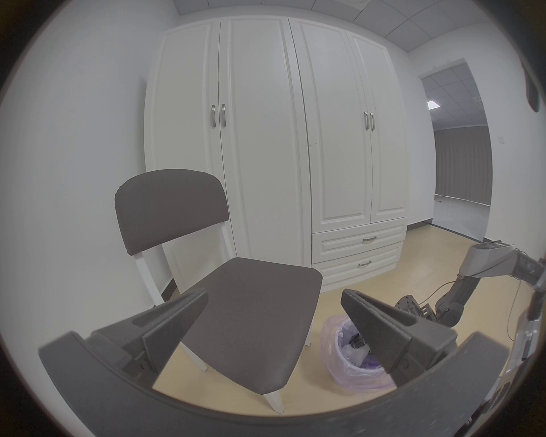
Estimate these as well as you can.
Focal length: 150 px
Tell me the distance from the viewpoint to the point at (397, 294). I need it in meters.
~0.722 m
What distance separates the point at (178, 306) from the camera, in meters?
~0.063 m
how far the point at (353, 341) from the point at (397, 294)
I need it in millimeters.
~609 mm
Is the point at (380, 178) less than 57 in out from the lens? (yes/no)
yes
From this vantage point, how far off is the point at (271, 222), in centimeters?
~71.1 cm
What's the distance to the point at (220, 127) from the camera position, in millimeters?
~565 mm
